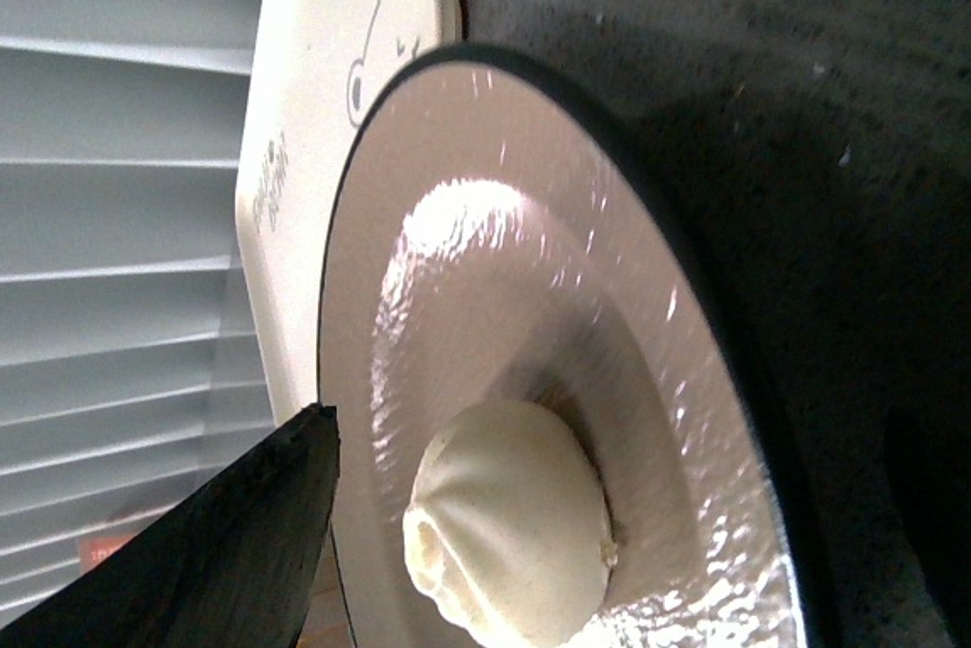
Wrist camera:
Question: How much more forward travel do the fingers need to be level with the bun (mm)? Just the number.
Answer: 18

Question: How much more forward travel do the fingers need to be level with the plate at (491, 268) (mm)? Just the number.
Answer: 88

Question: how to center the jaws on the bun? left or right, up or down, how much
In mm, please. Just the number. Positive means right and up.
Answer: -15, -50

Question: How far is the plate displaced sideways from the gripper fingers (mm)? Just the number. Positive means right.
Answer: -22

